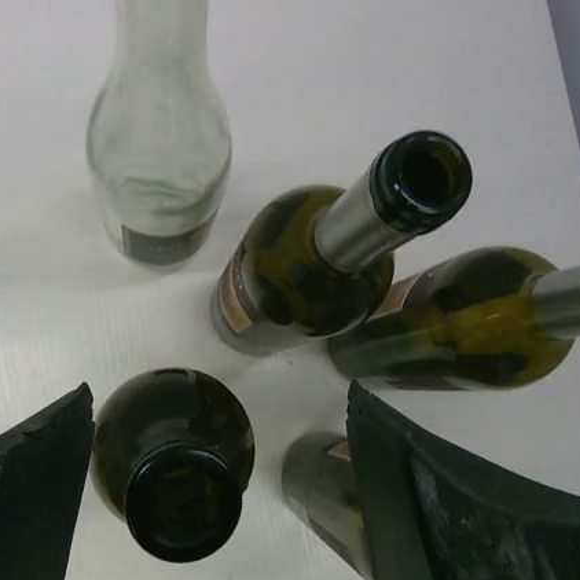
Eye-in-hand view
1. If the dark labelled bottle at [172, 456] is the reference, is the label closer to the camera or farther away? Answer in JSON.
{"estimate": "farther"}
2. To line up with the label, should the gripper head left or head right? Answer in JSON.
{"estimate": "left"}
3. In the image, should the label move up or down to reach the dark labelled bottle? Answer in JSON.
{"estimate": "down"}
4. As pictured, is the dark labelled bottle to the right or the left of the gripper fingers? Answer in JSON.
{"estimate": "left"}
